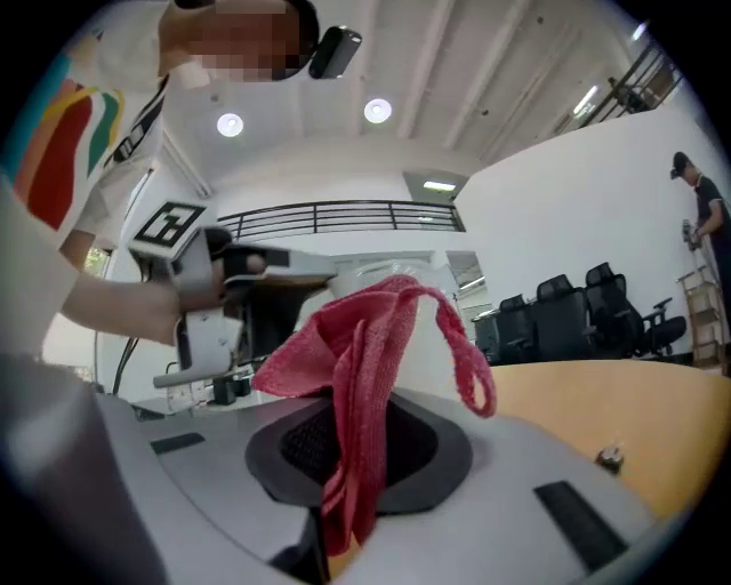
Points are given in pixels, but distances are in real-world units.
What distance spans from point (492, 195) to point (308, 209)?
3.67 m

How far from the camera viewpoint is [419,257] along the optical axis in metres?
3.20

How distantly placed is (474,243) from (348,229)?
267.5cm

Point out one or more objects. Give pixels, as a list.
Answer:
- kettle (440,337)
- cloth (367,354)

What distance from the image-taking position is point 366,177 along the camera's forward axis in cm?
377.0

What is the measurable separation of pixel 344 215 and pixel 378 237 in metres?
0.91

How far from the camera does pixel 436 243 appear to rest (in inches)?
126.49

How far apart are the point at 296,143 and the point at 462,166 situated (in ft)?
16.97

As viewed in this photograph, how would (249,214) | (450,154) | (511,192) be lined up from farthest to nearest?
(450,154)
(249,214)
(511,192)

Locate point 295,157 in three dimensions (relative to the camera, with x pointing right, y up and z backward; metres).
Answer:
(-1.758, 3.690, -3.605)

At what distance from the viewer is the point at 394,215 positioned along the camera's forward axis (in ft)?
11.44

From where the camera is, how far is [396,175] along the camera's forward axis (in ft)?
12.87

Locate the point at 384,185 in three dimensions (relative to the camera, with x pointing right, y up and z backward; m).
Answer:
(0.531, 2.773, -3.794)

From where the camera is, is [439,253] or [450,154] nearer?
[439,253]

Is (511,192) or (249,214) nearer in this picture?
(511,192)

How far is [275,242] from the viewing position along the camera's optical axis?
2.79m

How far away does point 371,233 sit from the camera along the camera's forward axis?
3.07 metres

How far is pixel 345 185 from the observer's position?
3.63m
